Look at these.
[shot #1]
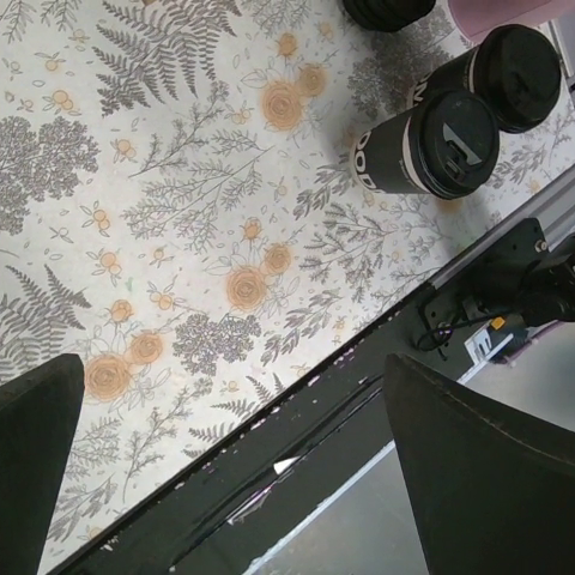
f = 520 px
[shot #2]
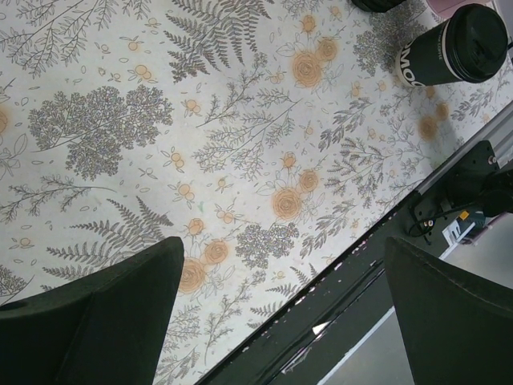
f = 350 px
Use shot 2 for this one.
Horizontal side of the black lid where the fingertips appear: left
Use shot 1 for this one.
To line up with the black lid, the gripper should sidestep right.
